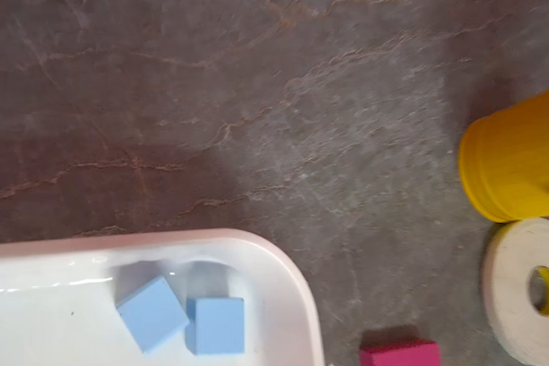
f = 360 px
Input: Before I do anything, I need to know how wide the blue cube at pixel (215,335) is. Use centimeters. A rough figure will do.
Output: 3 centimeters
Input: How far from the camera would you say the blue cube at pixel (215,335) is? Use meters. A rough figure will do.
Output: 0.20 meters
